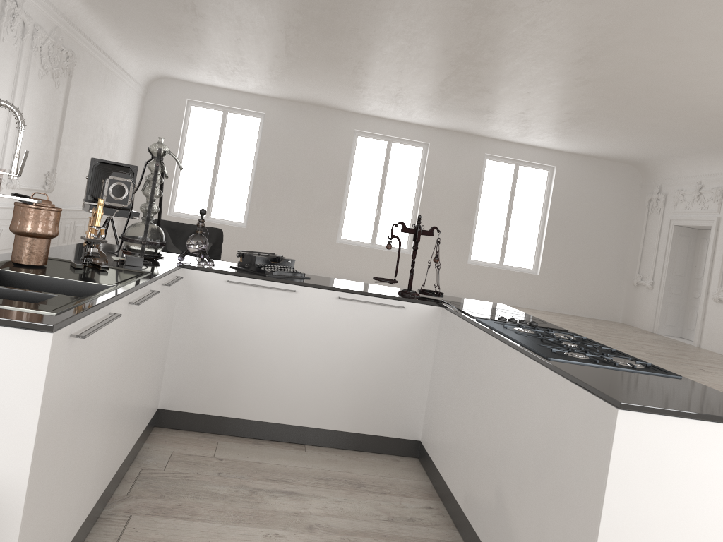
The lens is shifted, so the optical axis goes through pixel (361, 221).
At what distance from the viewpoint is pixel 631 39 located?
276 inches

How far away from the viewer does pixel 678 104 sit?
366 inches

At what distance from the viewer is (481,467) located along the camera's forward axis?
2553 millimetres

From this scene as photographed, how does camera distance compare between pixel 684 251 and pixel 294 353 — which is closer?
pixel 294 353

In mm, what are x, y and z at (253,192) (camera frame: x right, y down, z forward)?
(-2435, -647, 14025)

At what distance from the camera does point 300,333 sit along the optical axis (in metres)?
3.44

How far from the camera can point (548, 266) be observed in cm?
1490

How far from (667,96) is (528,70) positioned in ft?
6.80

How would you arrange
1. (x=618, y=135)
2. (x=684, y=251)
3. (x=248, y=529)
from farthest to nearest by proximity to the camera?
(x=684, y=251), (x=618, y=135), (x=248, y=529)

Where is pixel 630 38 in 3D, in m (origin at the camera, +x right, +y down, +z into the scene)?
(3.01, -2.04, 6.98)

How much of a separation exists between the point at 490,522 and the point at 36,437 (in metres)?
1.67

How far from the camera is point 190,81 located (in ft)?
45.0

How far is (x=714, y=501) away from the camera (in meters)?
1.71

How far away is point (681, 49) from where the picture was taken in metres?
7.07

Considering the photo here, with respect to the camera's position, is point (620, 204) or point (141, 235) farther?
point (620, 204)

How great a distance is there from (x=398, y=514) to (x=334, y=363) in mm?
910

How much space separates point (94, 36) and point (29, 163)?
2.67 metres

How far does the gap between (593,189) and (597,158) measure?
2.48ft

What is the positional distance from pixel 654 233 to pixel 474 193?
4.20 m

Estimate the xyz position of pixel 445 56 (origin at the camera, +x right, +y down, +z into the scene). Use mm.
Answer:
(1182, -2322, 8818)

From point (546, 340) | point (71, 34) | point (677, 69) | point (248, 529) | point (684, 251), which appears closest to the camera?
point (248, 529)

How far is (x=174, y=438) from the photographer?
10.6ft

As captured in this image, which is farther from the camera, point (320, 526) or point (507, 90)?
point (507, 90)
